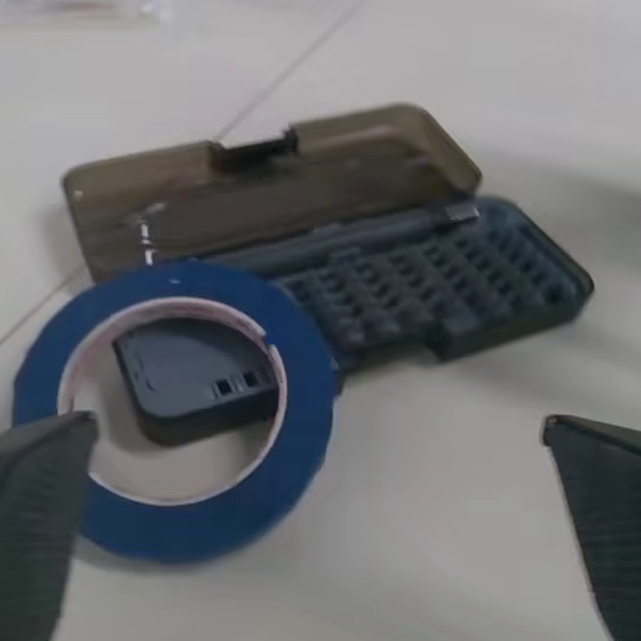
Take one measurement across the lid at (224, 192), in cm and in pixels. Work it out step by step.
Physical size ≈ 20.5 cm
Edges: (75, 226), (452, 141)
Size in the image = √((452 - 75)² + (226 - 141)²) = 386 px
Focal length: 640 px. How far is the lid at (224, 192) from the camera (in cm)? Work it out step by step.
Distance from the camera = focal length × physical size / size in the image = 640 × 20.5 / 386 = 34.0 cm
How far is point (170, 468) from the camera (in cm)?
22.7
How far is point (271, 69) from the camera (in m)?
0.423
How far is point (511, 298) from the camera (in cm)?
26.3
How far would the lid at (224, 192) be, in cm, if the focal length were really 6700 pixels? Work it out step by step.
Distance from the camera = focal length × physical size / size in the image = 6700 × 20.5 / 386 = 355.8 cm
